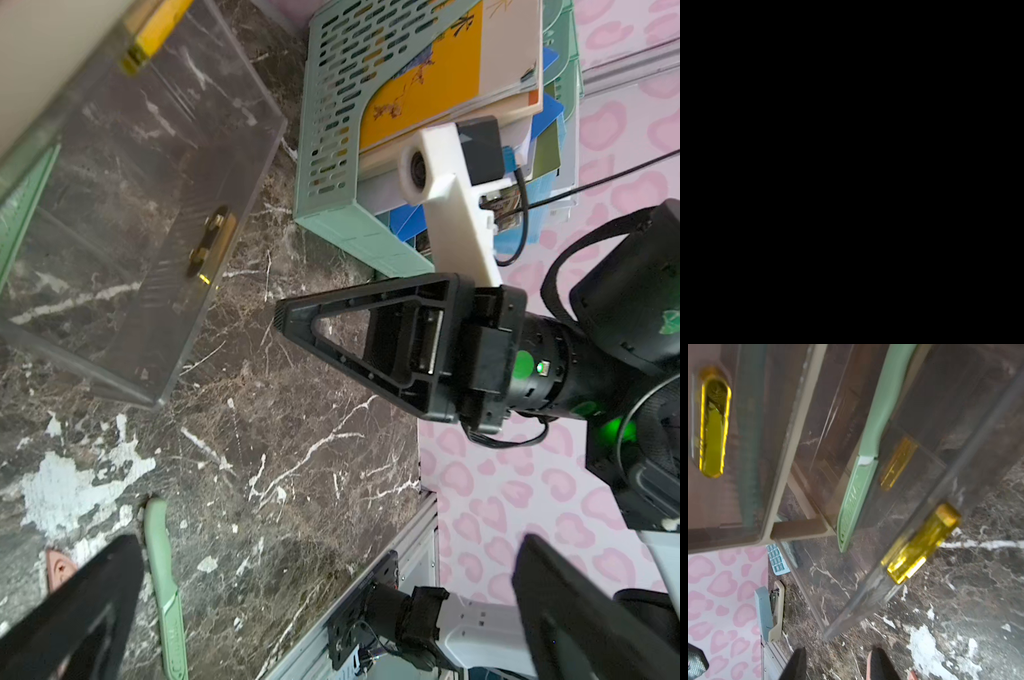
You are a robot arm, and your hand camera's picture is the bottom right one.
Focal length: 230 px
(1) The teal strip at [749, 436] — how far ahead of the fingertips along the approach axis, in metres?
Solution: Approx. 0.078m.
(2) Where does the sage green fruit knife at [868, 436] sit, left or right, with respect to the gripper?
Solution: Pretty sure it's right.
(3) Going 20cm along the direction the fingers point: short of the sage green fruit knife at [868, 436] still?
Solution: No
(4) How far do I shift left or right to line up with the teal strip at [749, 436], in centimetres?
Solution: About 5.1cm to the left, I think.
